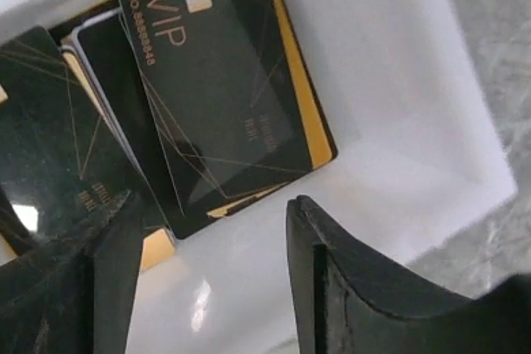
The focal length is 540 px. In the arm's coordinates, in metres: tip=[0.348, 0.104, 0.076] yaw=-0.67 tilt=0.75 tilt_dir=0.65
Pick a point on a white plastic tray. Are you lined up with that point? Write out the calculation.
White plastic tray: at (407, 145)
Where the gripper would land if lowered vertically: (197, 164)
Error right in the image ≈ 0.069 m
Error up in the image ≈ 0.010 m
Image right, in the arm's axes = (cos(yaw), sin(yaw)) = (cos(-0.67), sin(-0.67)) = (0.784, -0.621)
Image up, in the arm's axes = (-sin(yaw), cos(yaw)) = (0.621, 0.784)
Move = error right × image right + error up × image up = 0.069 × (0.784, -0.621) + 0.010 × (0.621, 0.784) = (0.060, -0.035) m
Target = tip + move = (0.348, 0.104) + (0.060, -0.035) = (0.408, 0.069) m
Length of the move = √(0.060² + (-0.035)²) = 0.069 m
Lined up (within 0.02 m)? 0.069 ≥ 0.02, so no
